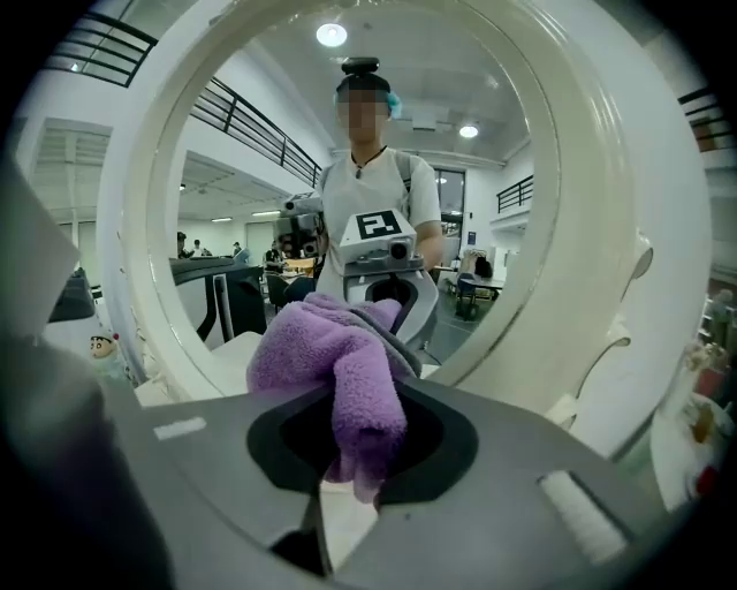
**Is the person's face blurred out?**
Yes, it's pixelated.

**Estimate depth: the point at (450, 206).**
It's roughly 539.9 cm from the lens.

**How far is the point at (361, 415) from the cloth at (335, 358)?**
I'd say 3.5 cm.

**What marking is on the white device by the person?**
A black-and-white square marker

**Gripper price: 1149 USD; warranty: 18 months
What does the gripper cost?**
1149 USD

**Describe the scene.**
A wide-angle view looks through a large round white opening, with a purple fuzzy cloth held at the gripper in front. Beyond it stands a person in a light short-sleeved top with a blurred face, near another device bearing a black-and-white marker. The background is a bright indoor space with tables, other people and dark railings on an upper level.

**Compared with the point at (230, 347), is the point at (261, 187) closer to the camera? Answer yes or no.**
No

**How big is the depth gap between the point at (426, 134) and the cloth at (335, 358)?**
382.3 cm behind.

